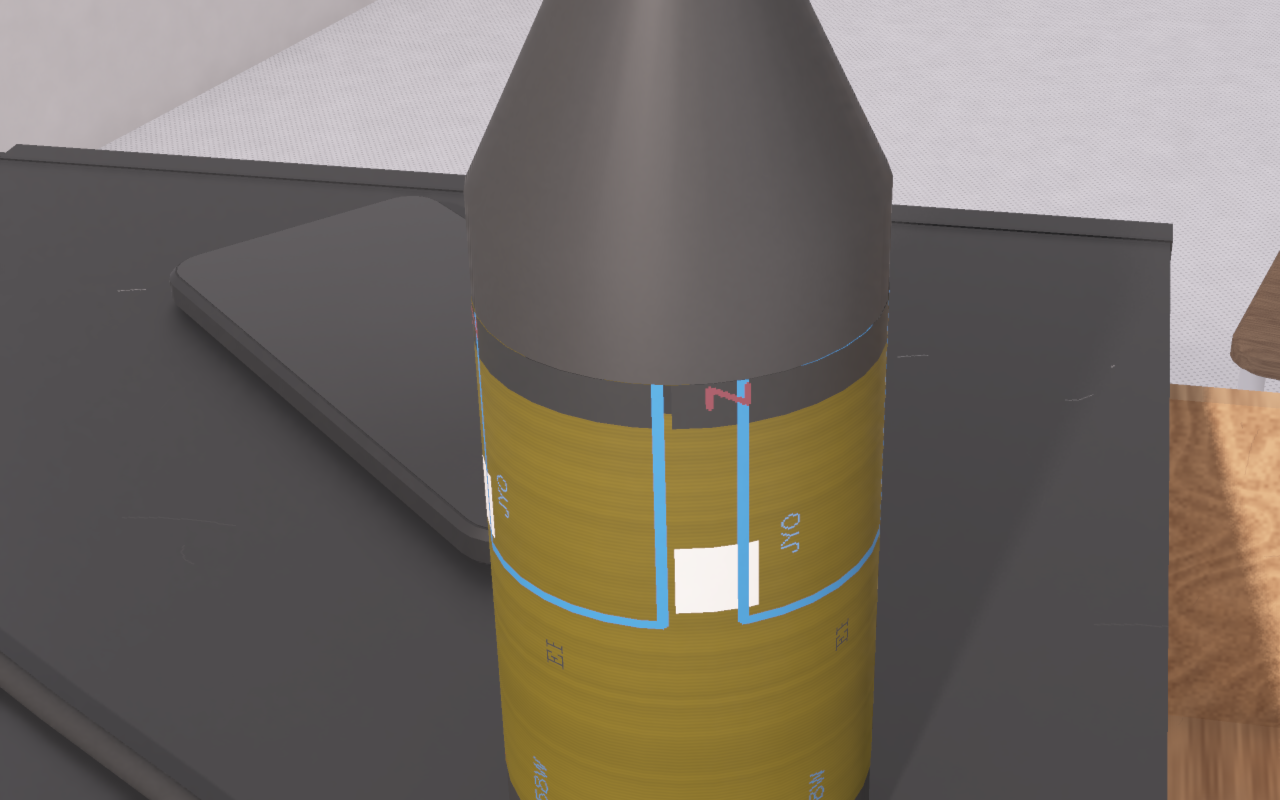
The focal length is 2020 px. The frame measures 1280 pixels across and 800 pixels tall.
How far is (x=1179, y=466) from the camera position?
50.7cm

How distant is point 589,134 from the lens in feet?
0.791

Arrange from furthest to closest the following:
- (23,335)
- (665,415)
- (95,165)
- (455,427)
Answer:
(95,165) > (23,335) > (455,427) > (665,415)

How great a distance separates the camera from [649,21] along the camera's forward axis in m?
0.238

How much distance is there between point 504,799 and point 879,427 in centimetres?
9.5

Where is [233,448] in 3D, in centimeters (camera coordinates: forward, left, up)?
(42.1, 8.5, -1.0)

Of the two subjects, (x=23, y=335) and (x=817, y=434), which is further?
(x=23, y=335)

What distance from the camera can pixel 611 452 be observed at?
9.99 inches

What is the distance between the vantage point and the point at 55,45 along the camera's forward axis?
376.9 cm

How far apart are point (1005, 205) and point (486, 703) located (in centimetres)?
334.2

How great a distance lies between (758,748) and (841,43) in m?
4.168

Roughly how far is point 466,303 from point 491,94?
3.735m

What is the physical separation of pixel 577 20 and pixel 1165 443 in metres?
0.213

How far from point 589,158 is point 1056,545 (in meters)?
0.173

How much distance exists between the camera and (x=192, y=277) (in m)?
0.473

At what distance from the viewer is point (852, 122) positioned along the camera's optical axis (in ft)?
0.827

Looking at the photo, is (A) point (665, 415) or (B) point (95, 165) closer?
(A) point (665, 415)

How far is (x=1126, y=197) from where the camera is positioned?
360.9cm

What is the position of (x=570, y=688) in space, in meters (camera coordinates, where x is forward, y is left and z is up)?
(0.277, 0.010, -0.040)

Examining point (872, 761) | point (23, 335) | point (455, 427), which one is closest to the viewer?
point (872, 761)

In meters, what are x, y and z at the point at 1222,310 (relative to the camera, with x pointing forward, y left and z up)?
(3.220, -0.930, 0.143)

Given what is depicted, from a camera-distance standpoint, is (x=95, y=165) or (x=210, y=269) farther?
(x=95, y=165)

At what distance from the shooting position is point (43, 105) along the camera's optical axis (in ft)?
12.381
